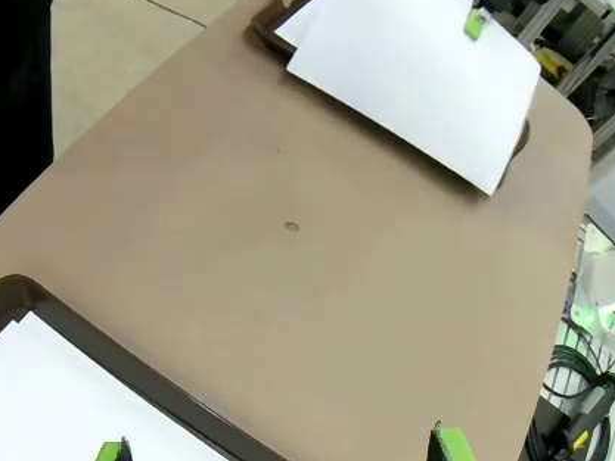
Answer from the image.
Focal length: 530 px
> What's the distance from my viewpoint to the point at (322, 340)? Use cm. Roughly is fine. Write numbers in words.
Fifty-two centimetres
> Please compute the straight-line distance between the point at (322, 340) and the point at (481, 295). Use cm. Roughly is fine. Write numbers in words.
Twenty-two centimetres
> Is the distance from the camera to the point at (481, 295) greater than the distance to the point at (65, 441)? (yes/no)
Yes
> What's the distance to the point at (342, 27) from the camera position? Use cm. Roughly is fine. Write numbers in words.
Sixty-one centimetres
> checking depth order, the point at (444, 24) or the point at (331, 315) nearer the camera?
The point at (331, 315)
